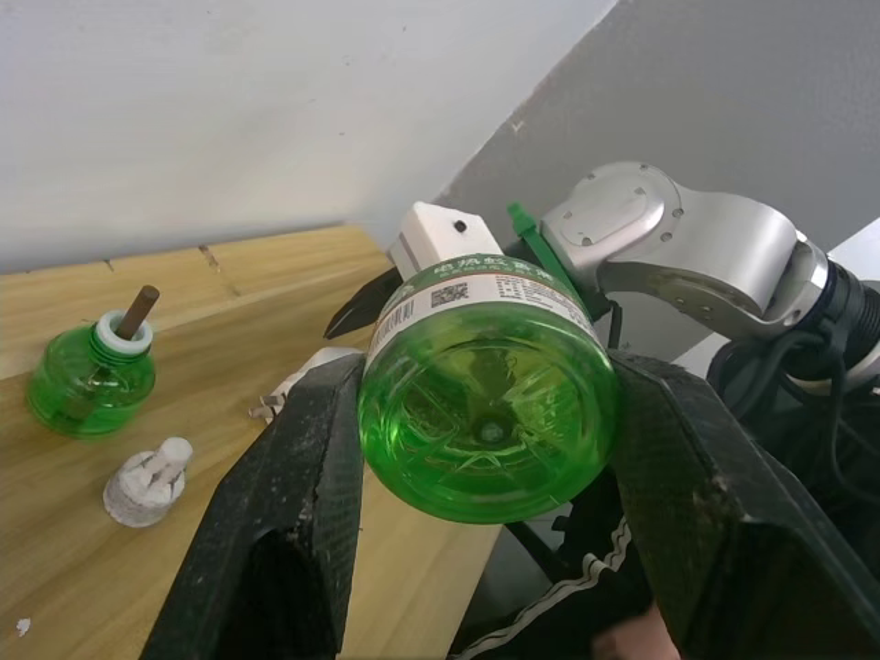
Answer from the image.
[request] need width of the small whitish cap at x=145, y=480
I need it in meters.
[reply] 0.026 meters.
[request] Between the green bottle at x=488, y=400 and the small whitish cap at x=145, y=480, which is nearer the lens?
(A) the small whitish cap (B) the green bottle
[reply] B
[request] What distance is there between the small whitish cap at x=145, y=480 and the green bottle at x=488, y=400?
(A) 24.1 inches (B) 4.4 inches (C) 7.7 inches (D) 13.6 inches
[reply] C
